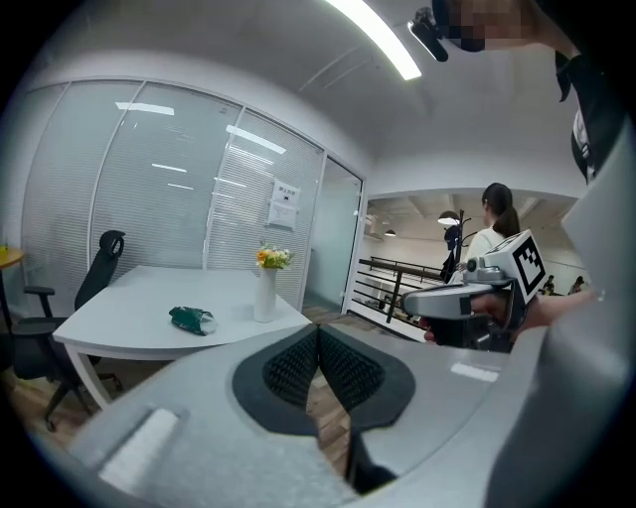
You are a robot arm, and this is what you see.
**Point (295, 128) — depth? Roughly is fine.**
5 feet

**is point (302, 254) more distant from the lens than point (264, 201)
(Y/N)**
Y

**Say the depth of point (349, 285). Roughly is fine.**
8 feet

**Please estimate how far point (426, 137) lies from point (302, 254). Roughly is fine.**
9 feet

